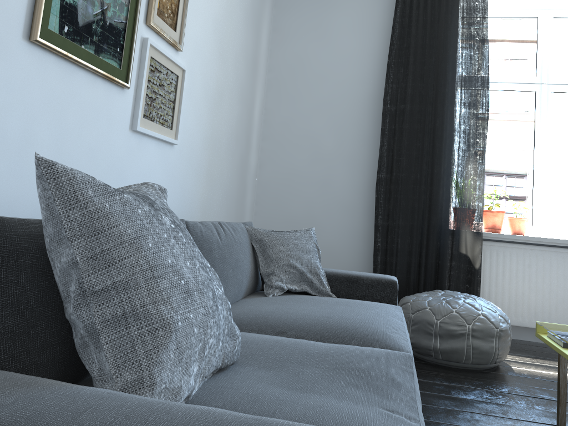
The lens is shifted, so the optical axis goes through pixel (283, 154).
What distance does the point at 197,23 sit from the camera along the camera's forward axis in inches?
105

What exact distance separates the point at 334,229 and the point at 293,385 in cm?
279

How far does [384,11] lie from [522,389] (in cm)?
289

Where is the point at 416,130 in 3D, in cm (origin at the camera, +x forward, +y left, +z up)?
(375, -102, 19)

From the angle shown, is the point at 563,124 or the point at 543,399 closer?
the point at 543,399

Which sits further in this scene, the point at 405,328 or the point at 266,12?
the point at 266,12

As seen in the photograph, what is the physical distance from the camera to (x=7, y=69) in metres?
1.37

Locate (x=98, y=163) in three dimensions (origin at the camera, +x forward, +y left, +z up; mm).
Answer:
(1837, 698, -34)

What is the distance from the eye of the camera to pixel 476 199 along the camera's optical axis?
3577 millimetres

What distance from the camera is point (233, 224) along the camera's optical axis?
7.75 feet

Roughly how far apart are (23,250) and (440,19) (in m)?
3.57

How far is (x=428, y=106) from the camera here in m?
3.76

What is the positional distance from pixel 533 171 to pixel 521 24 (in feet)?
4.27

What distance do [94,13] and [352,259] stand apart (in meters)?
2.77

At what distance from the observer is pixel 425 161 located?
146 inches

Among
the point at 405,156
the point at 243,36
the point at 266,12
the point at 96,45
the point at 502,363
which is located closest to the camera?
the point at 96,45

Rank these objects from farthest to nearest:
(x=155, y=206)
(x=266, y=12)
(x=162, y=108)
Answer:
(x=266, y=12), (x=162, y=108), (x=155, y=206)

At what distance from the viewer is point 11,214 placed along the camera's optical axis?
56.2 inches

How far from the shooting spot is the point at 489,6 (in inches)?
171

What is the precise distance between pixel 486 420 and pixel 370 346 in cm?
82

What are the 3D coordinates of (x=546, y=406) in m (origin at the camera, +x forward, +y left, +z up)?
(2.26, -1.21, -1.16)

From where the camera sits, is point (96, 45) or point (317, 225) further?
point (317, 225)

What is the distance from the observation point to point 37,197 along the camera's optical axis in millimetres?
1526
